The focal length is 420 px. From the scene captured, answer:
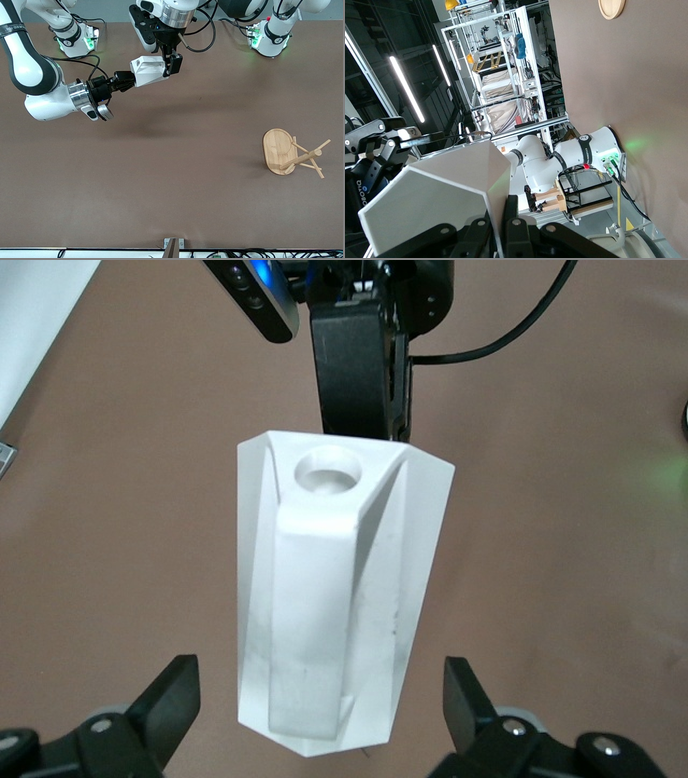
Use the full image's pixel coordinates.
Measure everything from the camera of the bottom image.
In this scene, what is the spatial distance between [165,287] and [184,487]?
12.68 inches

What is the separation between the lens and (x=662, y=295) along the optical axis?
2.177 feet

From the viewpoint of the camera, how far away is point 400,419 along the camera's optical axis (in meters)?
0.230

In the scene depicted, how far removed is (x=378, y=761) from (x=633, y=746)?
21.53 inches

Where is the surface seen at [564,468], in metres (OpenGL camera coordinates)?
(0.328, 0.084, -0.625)

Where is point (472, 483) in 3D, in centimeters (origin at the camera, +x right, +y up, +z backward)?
(18.6, 5.9, -61.9)

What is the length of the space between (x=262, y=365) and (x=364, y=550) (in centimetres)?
57.2

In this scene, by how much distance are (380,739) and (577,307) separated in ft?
2.429

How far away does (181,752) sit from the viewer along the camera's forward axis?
1.855 feet

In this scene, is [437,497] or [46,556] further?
[46,556]

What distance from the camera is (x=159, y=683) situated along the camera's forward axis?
4.99 inches

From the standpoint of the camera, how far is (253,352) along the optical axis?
2.093 feet

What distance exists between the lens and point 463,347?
25.28 inches

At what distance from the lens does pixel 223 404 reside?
0.626 metres

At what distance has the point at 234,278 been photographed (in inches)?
7.89

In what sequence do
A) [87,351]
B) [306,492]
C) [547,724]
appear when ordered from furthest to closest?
1. [87,351]
2. [547,724]
3. [306,492]

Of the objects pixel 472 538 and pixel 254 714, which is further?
pixel 472 538
